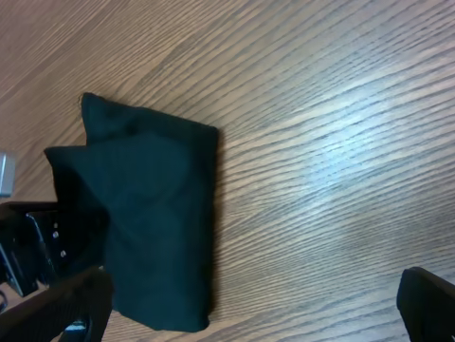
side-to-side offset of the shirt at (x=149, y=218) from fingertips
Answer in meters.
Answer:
0.106 meters left, more or less.
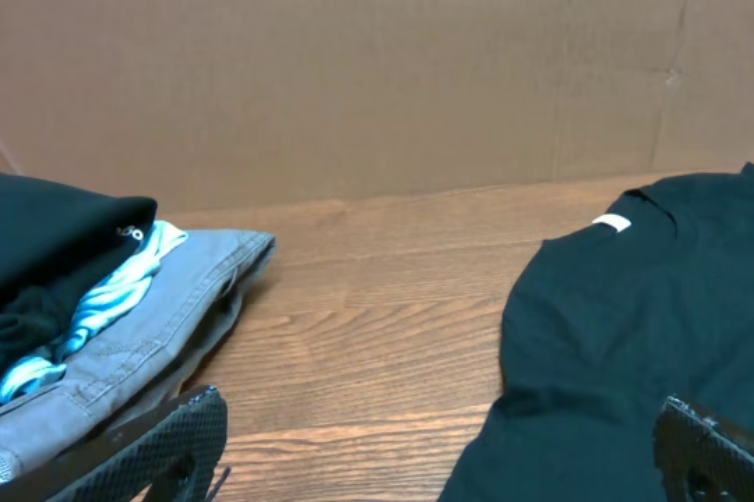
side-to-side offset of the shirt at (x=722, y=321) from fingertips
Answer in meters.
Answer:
0.225 meters right, more or less.
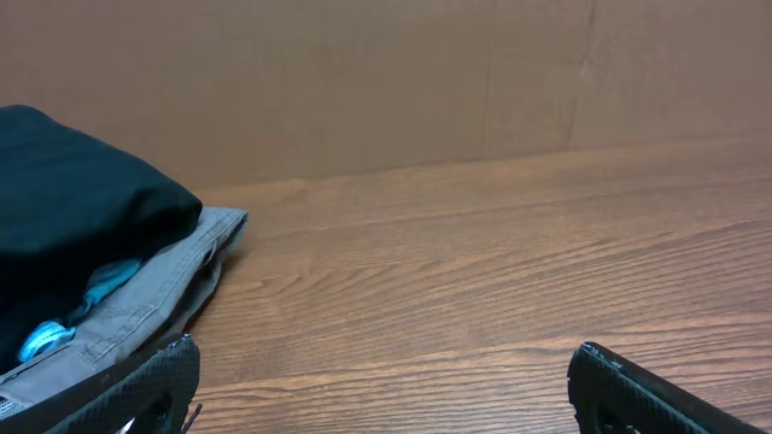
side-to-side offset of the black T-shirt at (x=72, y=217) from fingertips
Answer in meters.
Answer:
0.207 meters left, more or less.
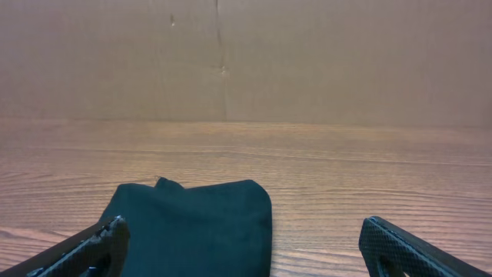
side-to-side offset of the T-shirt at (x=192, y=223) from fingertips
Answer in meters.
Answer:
0.055 meters left, more or less.
